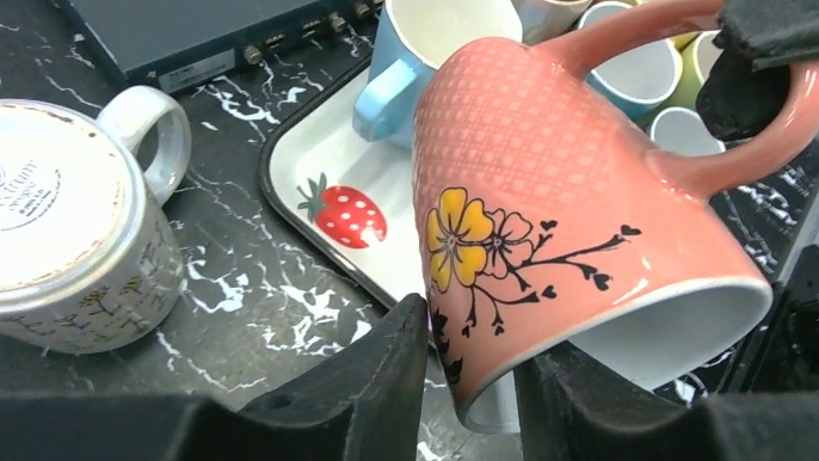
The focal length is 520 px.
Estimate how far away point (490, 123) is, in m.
0.13
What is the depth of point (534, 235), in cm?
10.7
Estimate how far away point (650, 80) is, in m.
0.38
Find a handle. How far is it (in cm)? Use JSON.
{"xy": [377, 117], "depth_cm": 27.9}
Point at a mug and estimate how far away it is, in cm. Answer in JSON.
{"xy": [78, 254], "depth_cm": 18.8}
